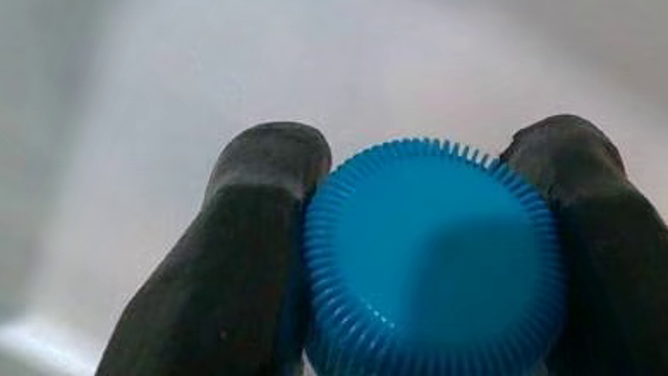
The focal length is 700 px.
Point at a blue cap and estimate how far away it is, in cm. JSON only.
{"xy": [433, 261], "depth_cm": 7.2}
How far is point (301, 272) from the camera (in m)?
0.071
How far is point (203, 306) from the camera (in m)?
0.062
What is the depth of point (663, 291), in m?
0.064
